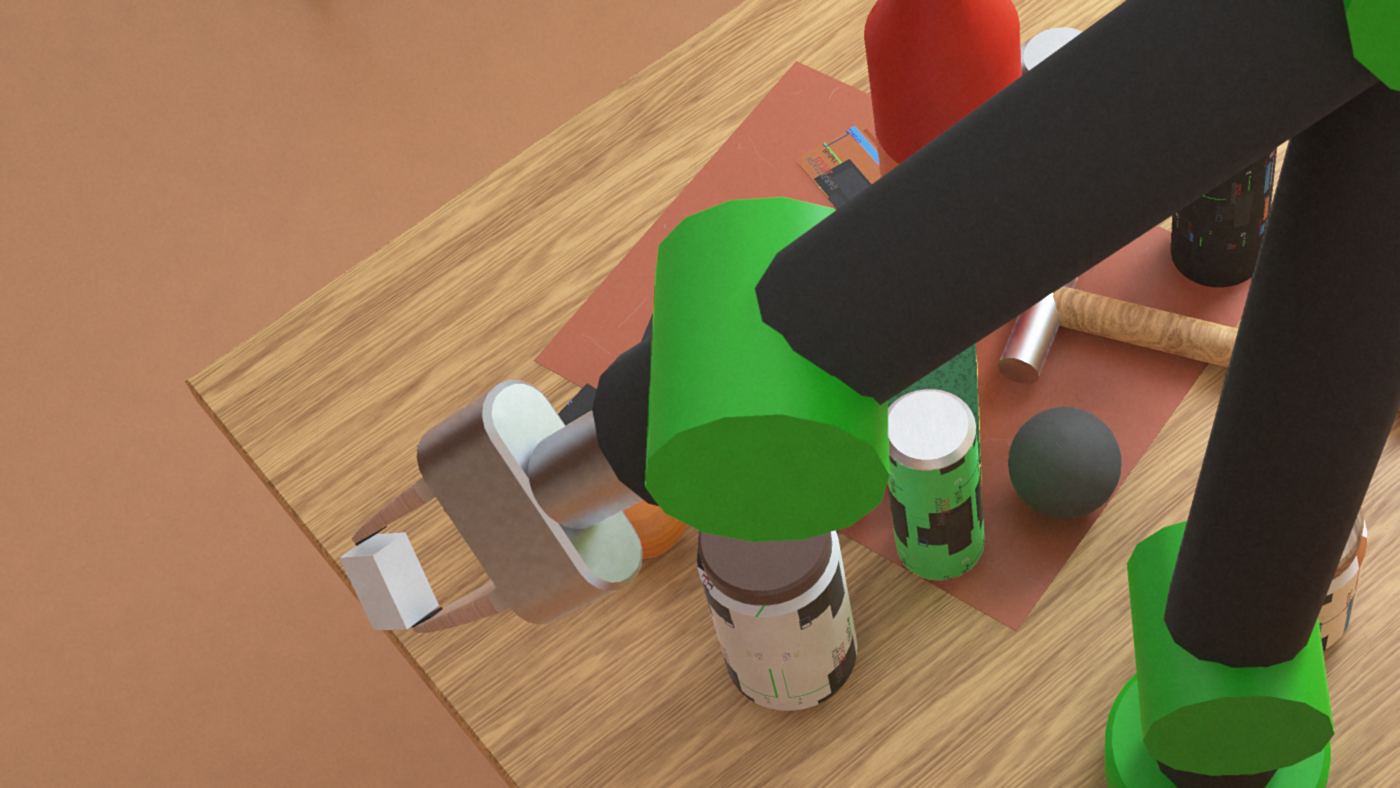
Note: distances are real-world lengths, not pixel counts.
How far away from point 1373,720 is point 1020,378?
0.301m

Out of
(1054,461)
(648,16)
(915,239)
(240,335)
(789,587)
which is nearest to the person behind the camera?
(915,239)

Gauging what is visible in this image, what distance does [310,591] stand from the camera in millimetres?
2358

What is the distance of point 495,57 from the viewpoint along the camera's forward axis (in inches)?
108.03

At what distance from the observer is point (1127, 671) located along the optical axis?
129.5 cm

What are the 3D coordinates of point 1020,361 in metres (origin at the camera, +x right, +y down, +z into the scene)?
(0.198, -0.020, 1.394)

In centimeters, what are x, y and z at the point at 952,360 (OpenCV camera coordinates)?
(15.6, -2.1, 139.1)

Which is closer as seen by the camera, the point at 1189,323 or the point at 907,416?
the point at 907,416

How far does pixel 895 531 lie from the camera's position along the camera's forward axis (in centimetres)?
132.7

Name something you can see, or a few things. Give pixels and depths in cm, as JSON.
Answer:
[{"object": "jar", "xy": [780, 616], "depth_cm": 121.1}, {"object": "ball", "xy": [1064, 462], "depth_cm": 130.5}]

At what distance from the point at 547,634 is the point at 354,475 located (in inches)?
7.12

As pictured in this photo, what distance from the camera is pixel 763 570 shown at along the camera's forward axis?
47.39 inches

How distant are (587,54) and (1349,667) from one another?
1.634 m

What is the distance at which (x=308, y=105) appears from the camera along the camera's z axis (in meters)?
2.744

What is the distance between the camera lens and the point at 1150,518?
1.348 meters

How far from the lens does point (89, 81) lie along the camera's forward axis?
111.04 inches

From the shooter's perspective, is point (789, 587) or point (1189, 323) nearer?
point (789, 587)

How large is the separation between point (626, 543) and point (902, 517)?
0.340 meters
